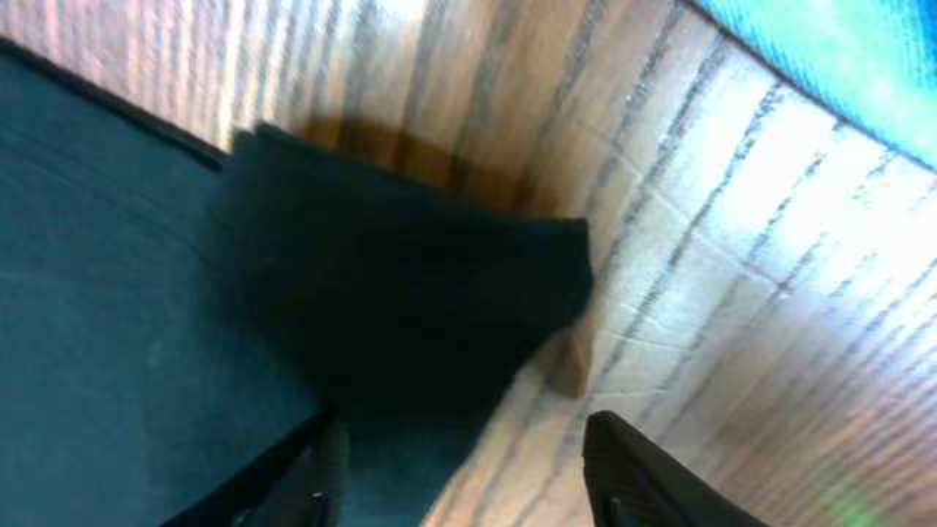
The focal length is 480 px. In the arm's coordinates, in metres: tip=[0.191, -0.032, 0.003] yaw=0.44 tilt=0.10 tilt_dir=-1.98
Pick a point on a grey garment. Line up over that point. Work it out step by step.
Grey garment: pixel (148, 395)
Spot straight below the gripper: (467, 399)
Offset right in the picture ≈ -0.081 m
Offset up in the picture ≈ -0.010 m
Picture right, in the arm's axes = (cos(yaw), sin(yaw)) = (cos(0.44), sin(0.44)) = (0.905, 0.426)
Picture up, in the arm's axes = (-sin(yaw), cos(yaw)) = (-0.426, 0.905)
Move = offset right · picture right + offset up · picture up = -0.081 · (0.905, 0.426) + (-0.010) · (-0.426, 0.905) = (-0.069, -0.044) m
Target = tip + move = (0.191, -0.032) + (-0.069, -0.044) = (0.122, -0.076) m
Length of the move = √((-0.069)² + (-0.044)²) = 0.082 m
Already lined up (within 0.02 m)? 0.082 ≥ 0.02, so no
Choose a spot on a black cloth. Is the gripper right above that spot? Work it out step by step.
Black cloth: pixel (284, 286)
Spot straight below the gripper: (467, 399)
Offset right in the picture ≈ -0.036 m
Offset up in the picture ≈ 0.026 m
Picture right, in the arm's axes = (cos(yaw), sin(yaw)) = (cos(0.44), sin(0.44)) = (0.905, 0.426)
Picture up, in the arm's axes = (-sin(yaw), cos(yaw)) = (-0.426, 0.905)
Move = offset right · picture right + offset up · picture up = -0.036 · (0.905, 0.426) + 0.026 · (-0.426, 0.905) = (-0.044, 0.008) m
Target = tip + move = (0.191, -0.032) + (-0.044, 0.008) = (0.147, -0.024) m
Length of the move = √((-0.044)² + 0.008²) = 0.045 m
Lined up (within 0.02 m)? 0.045 ≥ 0.02, so no
